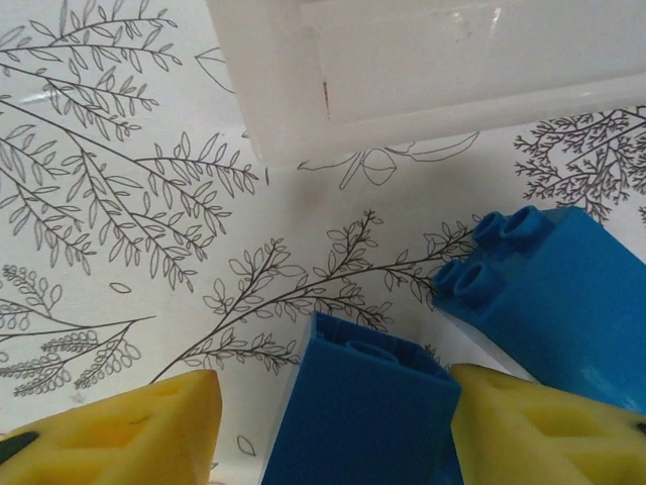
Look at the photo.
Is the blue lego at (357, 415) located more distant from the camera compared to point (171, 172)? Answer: no
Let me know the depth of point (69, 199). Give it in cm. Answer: It's roughly 10.6 centimetres from the lens.
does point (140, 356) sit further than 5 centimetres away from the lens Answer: yes
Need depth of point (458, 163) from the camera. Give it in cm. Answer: Maybe 10.8 centimetres.
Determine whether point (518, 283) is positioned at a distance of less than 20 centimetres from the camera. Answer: yes
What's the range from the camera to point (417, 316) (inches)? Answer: Maybe 4.2 inches.
